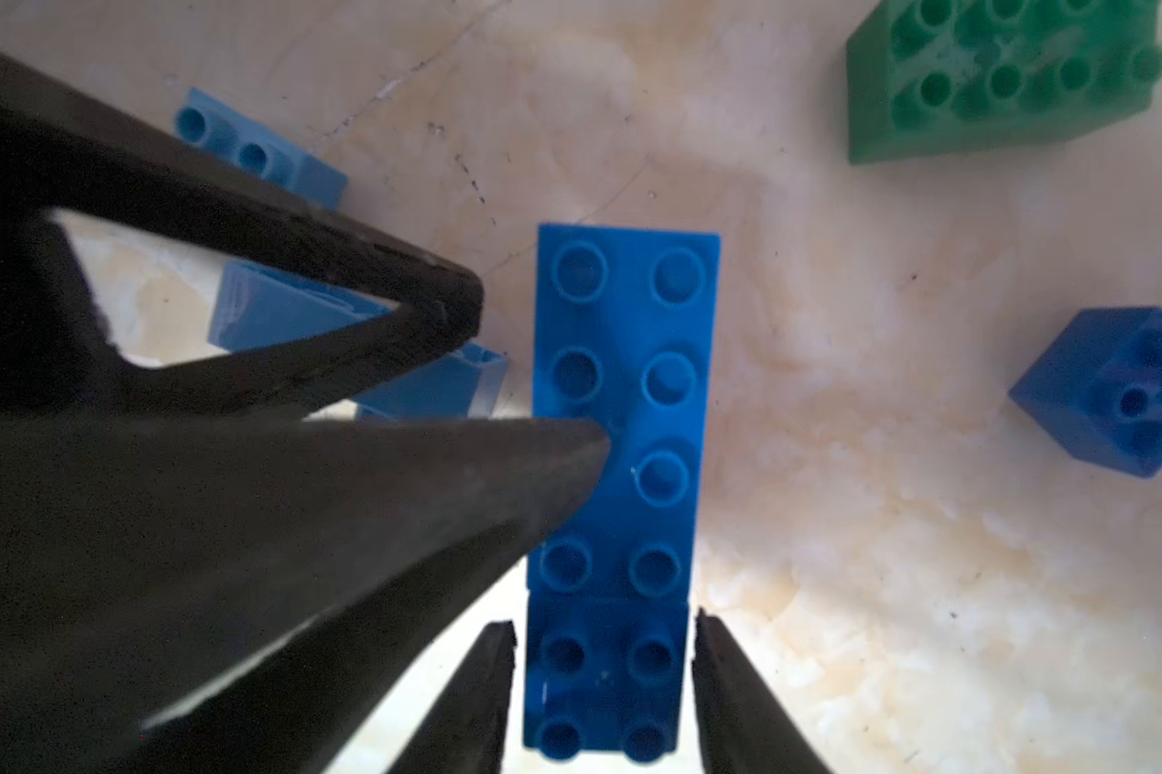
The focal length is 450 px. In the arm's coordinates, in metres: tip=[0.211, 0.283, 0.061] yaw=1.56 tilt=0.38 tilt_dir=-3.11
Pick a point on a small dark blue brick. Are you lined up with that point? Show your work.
Small dark blue brick: at (604, 687)
Going straight down, the gripper lands at: (598, 658)
Offset right in the picture ≈ 0.001 m
Offset up in the picture ≈ 0.001 m
Picture right, in the arm's axes = (cos(yaw), sin(yaw)) = (cos(1.56), sin(1.56)) = (0.011, 1.000)
Picture up, in the arm's axes = (-sin(yaw), cos(yaw)) = (-1.000, 0.011)
Move = offset right * picture right + offset up * picture up = 0.001 * (0.011, 1.000) + 0.001 * (-1.000, 0.011) = (-0.001, 0.001) m
Target = tip + move = (0.211, 0.283) + (-0.001, 0.001) = (0.210, 0.284) m
Distance to move = sqrt((-0.001)^2 + 0.001^2) = 0.001 m
Lined up (within 0.02 m)? 0.001 < 0.02, so yes
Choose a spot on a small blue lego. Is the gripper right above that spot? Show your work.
Small blue lego: at (1131, 392)
Going straight down, the gripper lands at: (598, 658)
Offset right in the picture ≈ 0.140 m
Offset up in the picture ≈ 0.052 m
Picture right, in the arm's axes = (cos(yaw), sin(yaw)) = (cos(1.56), sin(1.56)) = (0.011, 1.000)
Picture up, in the arm's axes = (-sin(yaw), cos(yaw)) = (-1.000, 0.011)
Move = offset right * picture right + offset up * picture up = 0.140 * (0.011, 1.000) + 0.052 * (-1.000, 0.011) = (-0.050, 0.141) m
Target = tip + move = (0.211, 0.283) + (-0.050, 0.141) = (0.161, 0.424) m
Distance to move = sqrt((-0.050)^2 + 0.141^2) = 0.150 m
Lined up (within 0.02 m)? 0.150 >= 0.02, so no
